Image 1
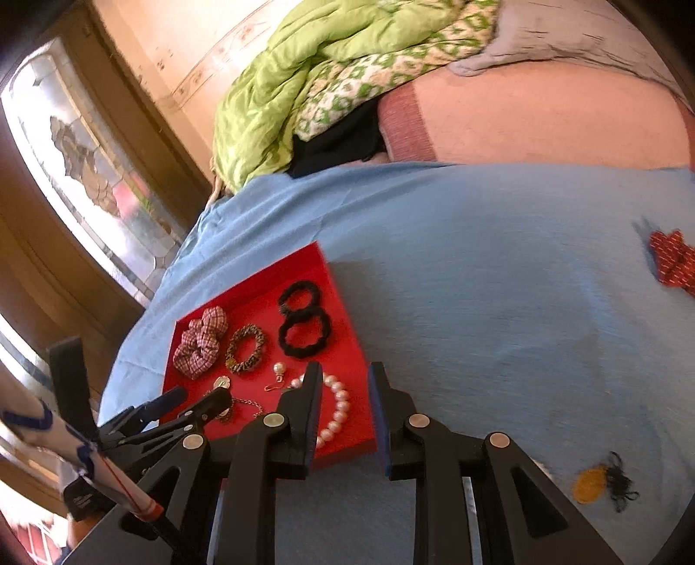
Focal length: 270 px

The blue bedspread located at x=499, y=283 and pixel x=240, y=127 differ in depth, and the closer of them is the blue bedspread located at x=499, y=283.
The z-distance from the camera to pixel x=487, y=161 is 37.7 cm.
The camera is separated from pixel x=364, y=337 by 24.1 cm.
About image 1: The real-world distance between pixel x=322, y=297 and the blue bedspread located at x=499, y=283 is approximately 18.4 cm.
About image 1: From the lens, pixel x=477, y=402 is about 16.0 cm away.
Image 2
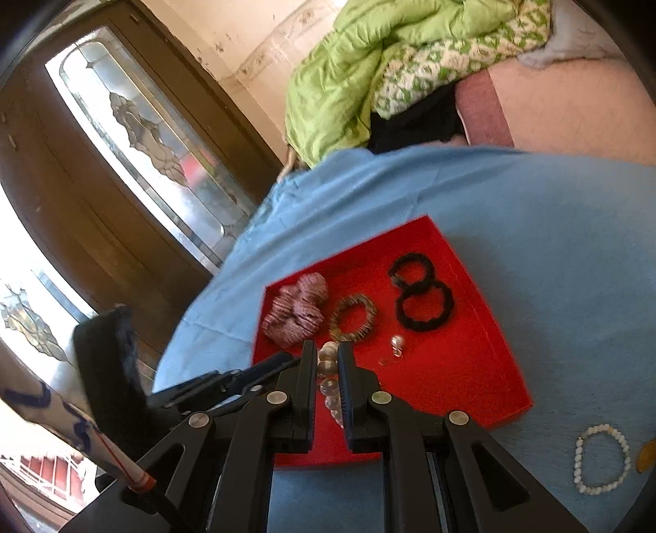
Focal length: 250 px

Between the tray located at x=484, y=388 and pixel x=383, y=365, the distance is 9.3 cm.
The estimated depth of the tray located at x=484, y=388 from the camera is 15.0 cm.
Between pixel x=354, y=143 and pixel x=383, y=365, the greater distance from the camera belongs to pixel x=354, y=143.
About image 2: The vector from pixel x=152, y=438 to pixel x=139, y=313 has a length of 88.4 cm.
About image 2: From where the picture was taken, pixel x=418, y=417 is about 6.9 cm away.
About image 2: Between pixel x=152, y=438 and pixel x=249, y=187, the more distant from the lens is pixel x=249, y=187.
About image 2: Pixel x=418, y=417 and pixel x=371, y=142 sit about 61.3 cm from each other.
